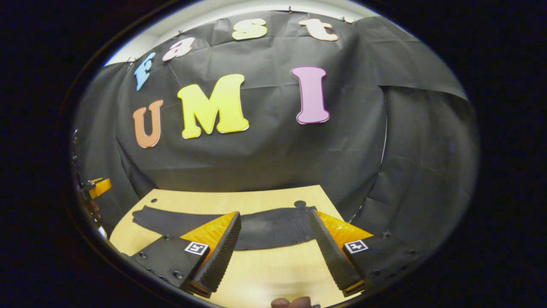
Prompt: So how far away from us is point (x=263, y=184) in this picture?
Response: 69.8 cm

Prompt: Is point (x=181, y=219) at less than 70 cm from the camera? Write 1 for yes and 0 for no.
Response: 1

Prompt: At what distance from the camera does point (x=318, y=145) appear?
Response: 63.6 cm

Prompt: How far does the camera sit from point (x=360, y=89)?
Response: 53.7 cm

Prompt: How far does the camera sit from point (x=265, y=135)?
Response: 58.0 cm

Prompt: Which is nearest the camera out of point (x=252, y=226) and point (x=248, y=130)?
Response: point (x=252, y=226)

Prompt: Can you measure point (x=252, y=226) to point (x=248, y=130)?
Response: 43.5 cm

